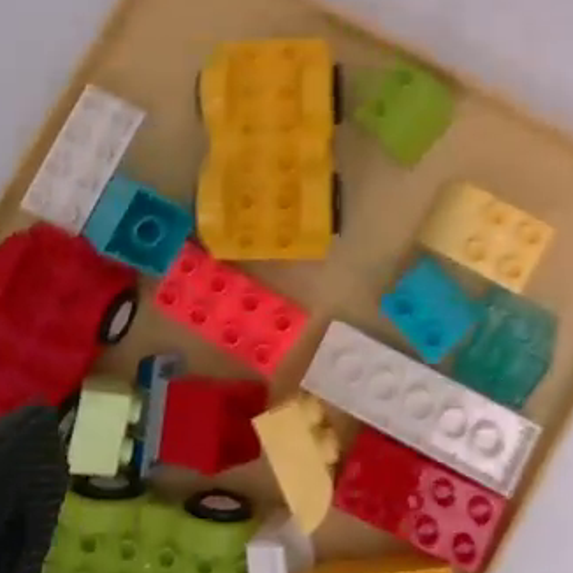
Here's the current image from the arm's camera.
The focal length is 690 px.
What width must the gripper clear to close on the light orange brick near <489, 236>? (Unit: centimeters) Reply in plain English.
About 3.3 cm across.
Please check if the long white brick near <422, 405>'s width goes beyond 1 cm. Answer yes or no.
Yes.
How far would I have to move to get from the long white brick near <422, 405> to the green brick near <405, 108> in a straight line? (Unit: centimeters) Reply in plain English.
The distance is about 12.7 cm.
